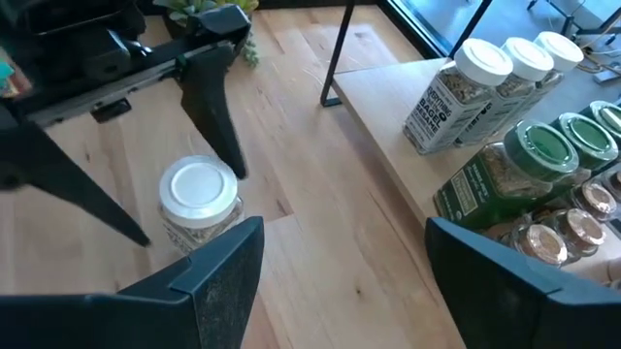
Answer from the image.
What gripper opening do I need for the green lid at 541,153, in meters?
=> roughly 0.042 meters
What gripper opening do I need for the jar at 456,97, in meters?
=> roughly 0.050 meters
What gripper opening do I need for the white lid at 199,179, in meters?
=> roughly 0.044 meters
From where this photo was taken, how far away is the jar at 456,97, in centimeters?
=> roughly 26.7 centimeters
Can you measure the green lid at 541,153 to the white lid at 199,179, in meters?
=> roughly 0.216 meters
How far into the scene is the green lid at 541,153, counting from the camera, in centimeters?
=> roughly 20.0 centimeters
